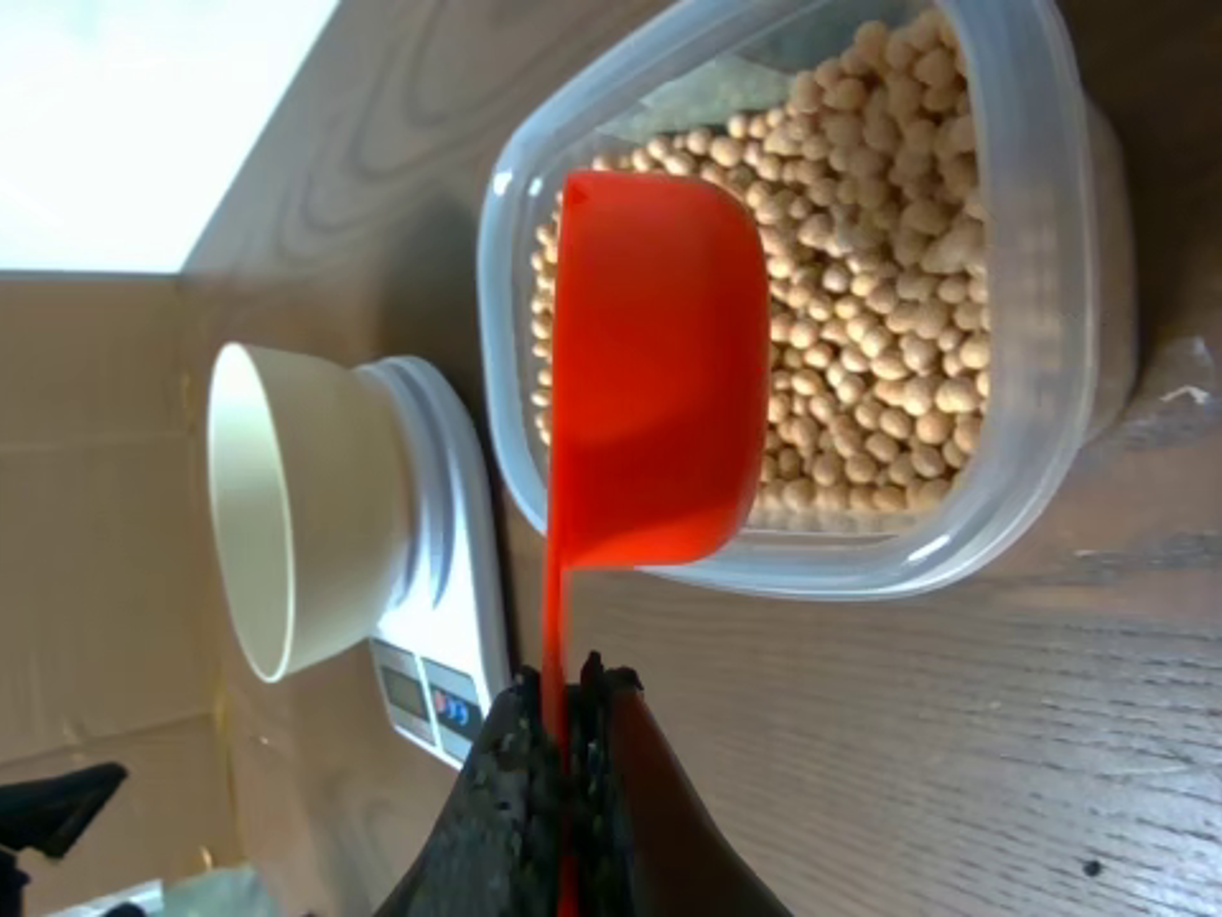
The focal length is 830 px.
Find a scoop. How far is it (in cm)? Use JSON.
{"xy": [663, 266], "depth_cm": 10.8}
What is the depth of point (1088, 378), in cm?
11.5
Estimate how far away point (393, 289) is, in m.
0.491
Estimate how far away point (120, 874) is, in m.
1.075
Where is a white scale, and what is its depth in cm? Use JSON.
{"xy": [436, 640], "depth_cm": 42.5}
